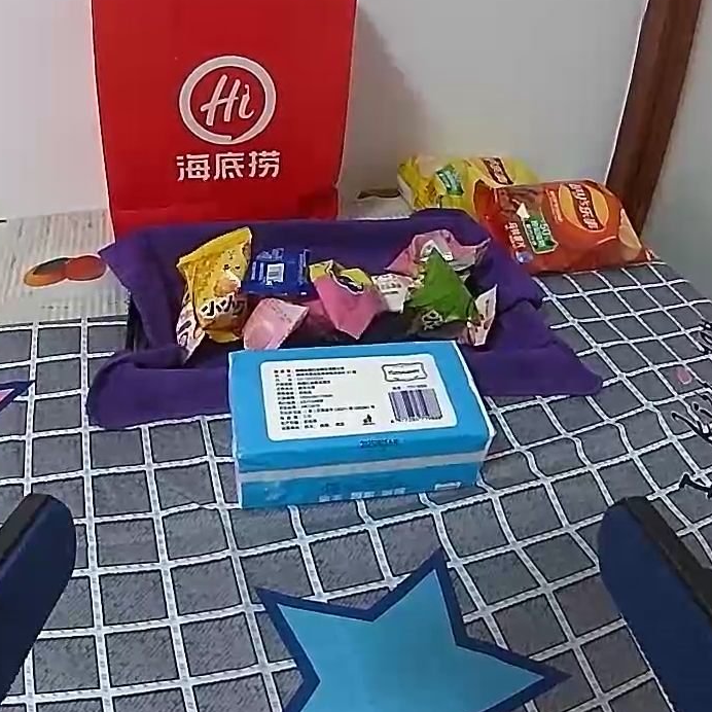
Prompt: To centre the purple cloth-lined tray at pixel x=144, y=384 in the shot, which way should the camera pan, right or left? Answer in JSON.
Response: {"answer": "left"}

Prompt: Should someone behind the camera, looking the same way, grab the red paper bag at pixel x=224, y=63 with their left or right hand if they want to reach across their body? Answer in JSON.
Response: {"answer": "right"}

